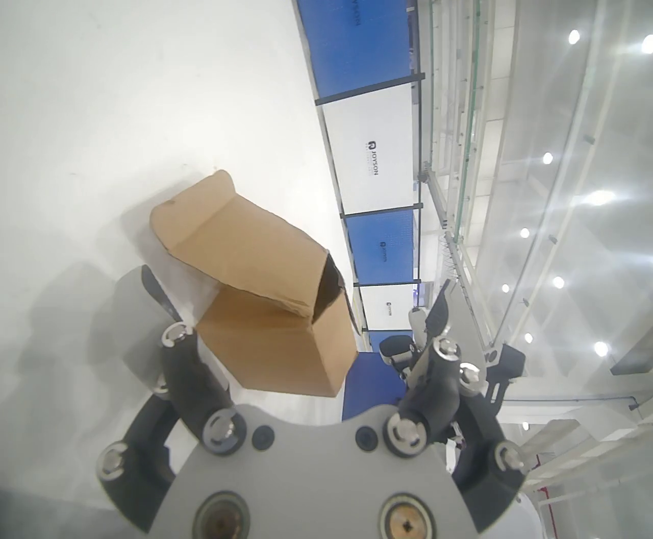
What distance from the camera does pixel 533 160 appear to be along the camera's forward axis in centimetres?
389.3

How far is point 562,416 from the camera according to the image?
13.248 feet

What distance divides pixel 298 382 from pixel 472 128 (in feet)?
19.43

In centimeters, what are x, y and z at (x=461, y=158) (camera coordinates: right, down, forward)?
(299.5, -229.6, 495.9)

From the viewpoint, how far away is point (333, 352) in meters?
0.17

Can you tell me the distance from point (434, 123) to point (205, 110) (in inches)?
235.06

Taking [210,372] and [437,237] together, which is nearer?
[210,372]

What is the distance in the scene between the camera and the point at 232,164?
212 mm

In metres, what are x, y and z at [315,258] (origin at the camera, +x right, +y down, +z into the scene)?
(-0.001, -0.008, 0.167)

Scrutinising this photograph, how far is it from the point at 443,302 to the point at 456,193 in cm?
646.8

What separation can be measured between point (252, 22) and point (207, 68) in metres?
0.14

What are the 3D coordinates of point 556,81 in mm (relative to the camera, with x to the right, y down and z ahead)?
(3383, -2646, 3066)

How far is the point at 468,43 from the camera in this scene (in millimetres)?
3739

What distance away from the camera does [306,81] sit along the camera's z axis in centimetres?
44.8

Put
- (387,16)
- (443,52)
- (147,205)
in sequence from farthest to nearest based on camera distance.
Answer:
(443,52) > (387,16) > (147,205)

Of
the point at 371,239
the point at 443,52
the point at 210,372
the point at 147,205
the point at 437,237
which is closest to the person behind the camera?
the point at 210,372

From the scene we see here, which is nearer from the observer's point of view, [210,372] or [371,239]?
[210,372]

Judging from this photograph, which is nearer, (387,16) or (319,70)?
(387,16)

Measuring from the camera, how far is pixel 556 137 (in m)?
3.36

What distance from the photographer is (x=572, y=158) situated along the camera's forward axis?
327.7cm

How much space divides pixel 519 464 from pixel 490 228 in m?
6.56

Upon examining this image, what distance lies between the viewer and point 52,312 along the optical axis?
0.09 meters

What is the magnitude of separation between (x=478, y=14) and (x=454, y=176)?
108.12 inches
